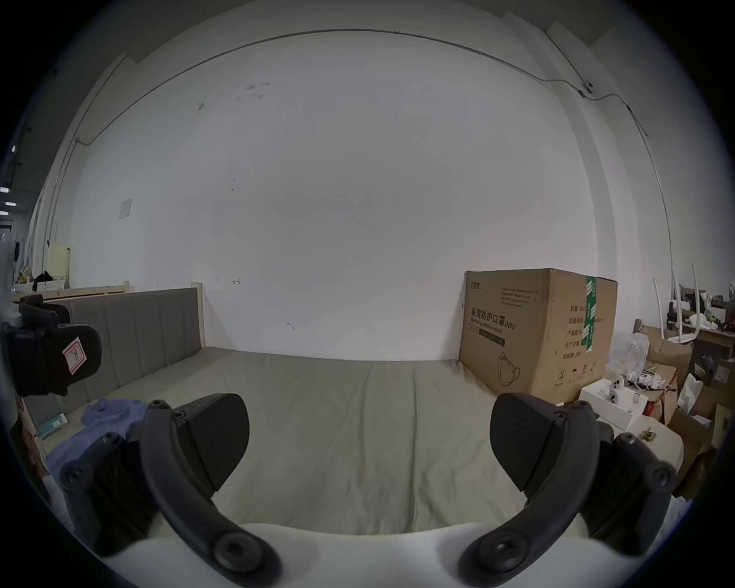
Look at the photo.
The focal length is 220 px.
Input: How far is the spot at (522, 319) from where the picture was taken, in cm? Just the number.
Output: 63.1
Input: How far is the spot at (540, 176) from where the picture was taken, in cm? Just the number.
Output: 103.4
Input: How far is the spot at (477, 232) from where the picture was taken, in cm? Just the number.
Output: 108.1
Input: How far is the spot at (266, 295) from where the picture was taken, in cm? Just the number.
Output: 107.7
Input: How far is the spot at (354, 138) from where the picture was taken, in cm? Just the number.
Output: 102.6
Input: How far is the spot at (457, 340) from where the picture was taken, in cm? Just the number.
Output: 113.0
